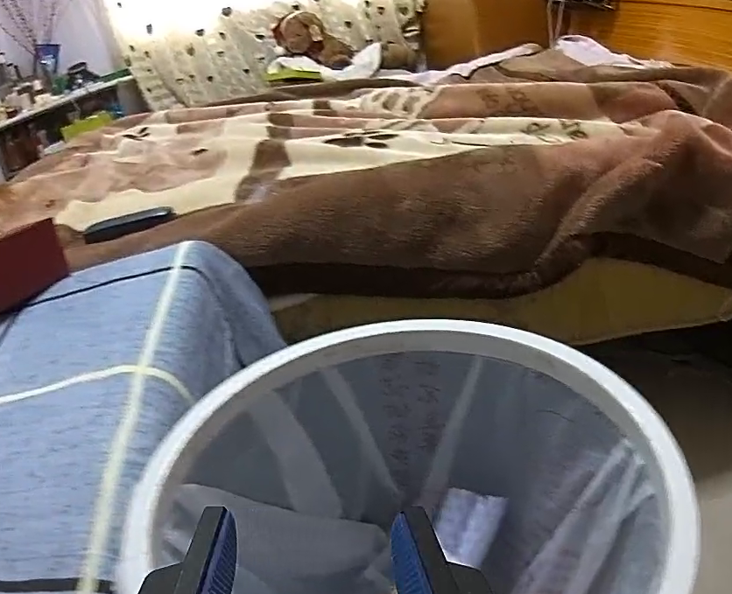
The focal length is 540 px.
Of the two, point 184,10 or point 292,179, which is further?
point 184,10

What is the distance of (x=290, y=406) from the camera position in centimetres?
29.5

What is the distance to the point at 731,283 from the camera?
28.02 inches

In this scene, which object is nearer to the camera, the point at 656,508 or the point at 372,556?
the point at 656,508

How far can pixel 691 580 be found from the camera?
0.145m

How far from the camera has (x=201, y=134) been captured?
1259 mm

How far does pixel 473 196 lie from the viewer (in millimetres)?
680

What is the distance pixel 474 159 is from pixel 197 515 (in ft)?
2.008

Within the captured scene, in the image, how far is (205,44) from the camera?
7.885ft

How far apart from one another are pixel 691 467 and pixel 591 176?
0.517 meters

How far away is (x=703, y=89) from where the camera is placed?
84.6 cm

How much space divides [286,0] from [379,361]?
2.604m

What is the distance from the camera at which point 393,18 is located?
242.4 centimetres

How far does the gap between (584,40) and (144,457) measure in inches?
73.13

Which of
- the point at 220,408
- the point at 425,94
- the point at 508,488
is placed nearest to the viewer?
the point at 220,408

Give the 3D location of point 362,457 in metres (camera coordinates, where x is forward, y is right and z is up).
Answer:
(0.330, -0.002, -0.101)

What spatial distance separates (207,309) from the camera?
41.5cm

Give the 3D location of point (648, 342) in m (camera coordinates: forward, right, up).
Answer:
(1.068, 0.620, -0.074)

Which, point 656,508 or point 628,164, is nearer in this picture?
point 656,508

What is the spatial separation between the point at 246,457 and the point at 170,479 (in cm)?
5.9

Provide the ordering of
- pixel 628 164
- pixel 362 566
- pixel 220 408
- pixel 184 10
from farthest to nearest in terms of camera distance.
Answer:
pixel 184 10 > pixel 628 164 > pixel 362 566 > pixel 220 408

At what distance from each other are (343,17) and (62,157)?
164.6 cm

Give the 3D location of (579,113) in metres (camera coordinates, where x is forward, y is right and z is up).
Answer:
(0.940, 0.409, 0.363)
